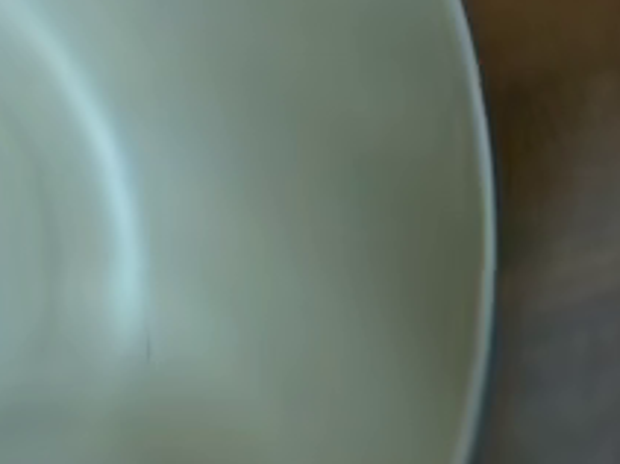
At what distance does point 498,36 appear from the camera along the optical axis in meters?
0.239

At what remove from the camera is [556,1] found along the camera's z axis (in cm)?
24.7

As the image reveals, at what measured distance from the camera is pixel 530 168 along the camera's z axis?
0.242 m

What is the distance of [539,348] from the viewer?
242mm
